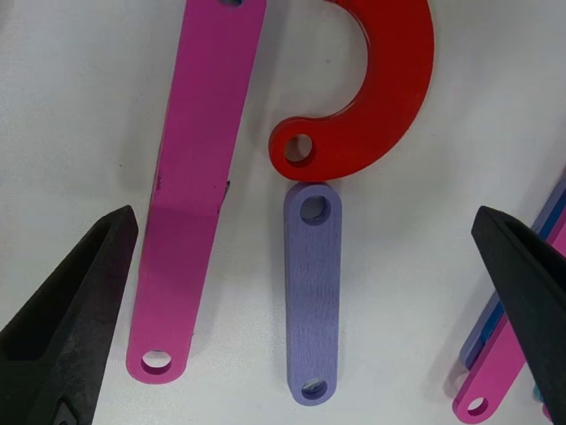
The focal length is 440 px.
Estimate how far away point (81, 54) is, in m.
0.12
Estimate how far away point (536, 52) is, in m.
0.14
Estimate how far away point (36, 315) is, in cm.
8.2
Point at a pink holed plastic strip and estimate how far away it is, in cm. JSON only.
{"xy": [221, 27], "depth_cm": 11.1}
